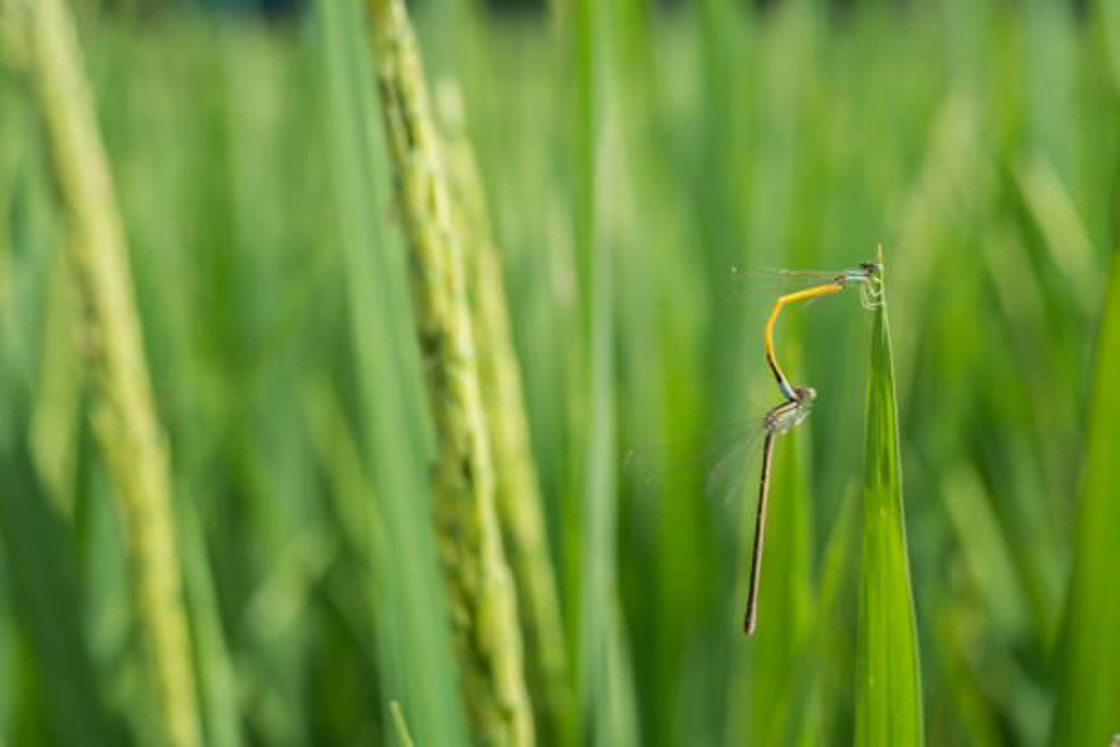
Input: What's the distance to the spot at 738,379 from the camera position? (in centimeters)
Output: 25.1
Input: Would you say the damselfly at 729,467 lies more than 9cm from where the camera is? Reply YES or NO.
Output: YES
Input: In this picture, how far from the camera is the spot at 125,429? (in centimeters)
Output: 18.5
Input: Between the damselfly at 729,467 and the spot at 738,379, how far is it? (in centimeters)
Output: 6.9
